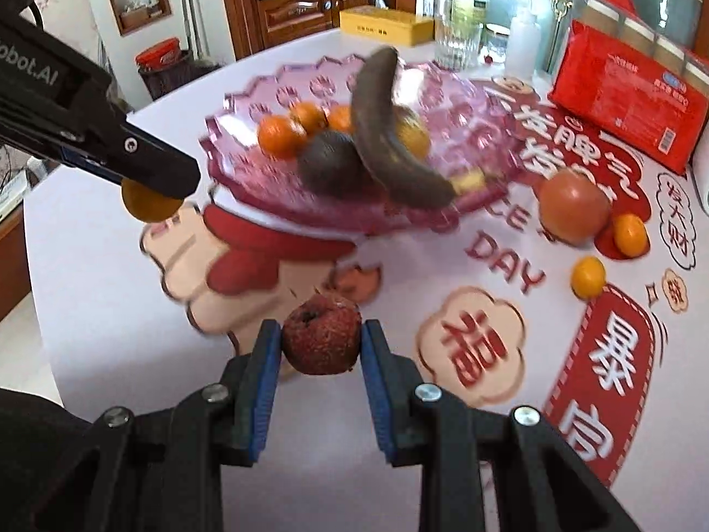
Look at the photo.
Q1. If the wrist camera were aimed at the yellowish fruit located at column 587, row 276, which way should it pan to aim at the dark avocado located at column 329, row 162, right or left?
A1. Left.

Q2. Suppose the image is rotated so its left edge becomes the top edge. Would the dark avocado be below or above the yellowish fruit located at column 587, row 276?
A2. Above.

